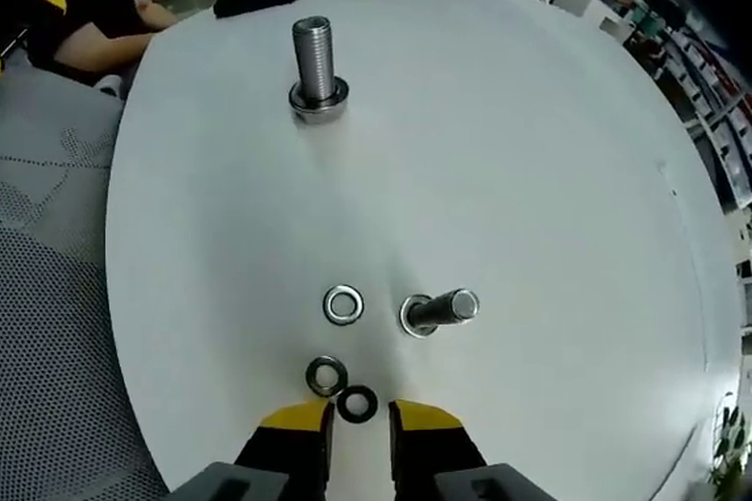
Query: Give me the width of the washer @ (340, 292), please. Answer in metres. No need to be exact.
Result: 0.02 m
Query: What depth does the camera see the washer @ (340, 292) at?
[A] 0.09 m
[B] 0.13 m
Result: B
